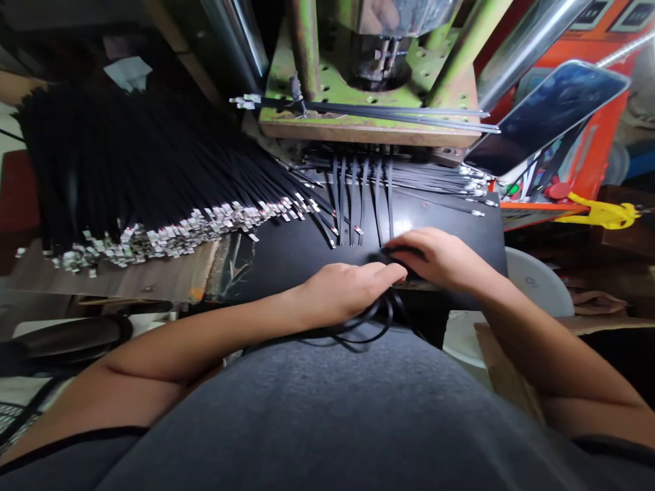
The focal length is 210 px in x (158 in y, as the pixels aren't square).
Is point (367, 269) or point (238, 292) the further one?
point (238, 292)

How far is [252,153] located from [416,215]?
0.973 ft

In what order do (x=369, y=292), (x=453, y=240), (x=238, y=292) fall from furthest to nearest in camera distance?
(x=238, y=292), (x=453, y=240), (x=369, y=292)

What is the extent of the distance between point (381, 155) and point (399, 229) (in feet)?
0.54

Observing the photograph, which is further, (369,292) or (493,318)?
(493,318)

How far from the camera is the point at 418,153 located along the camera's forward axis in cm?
34.5

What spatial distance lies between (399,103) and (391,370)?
382 millimetres

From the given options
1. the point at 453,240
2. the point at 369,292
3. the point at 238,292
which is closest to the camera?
the point at 369,292

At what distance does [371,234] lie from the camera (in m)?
0.33

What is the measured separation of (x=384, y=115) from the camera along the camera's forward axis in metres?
0.24

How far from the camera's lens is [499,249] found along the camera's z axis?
12.70 inches

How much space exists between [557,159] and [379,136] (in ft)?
1.34

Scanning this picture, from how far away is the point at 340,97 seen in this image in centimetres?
25.1

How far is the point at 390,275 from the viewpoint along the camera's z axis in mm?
218

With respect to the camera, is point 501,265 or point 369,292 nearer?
point 369,292

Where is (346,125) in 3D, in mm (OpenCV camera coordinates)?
(23, -185, 241)

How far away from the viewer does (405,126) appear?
0.785 ft

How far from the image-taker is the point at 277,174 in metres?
0.34

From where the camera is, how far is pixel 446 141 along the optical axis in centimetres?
24.9

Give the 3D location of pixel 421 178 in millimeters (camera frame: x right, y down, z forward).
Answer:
(164, -155, 358)

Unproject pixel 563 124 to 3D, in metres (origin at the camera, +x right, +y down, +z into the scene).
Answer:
(0.309, -0.209, 0.257)

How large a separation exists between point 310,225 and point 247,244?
10.4 centimetres

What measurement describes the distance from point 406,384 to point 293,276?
0.21 meters
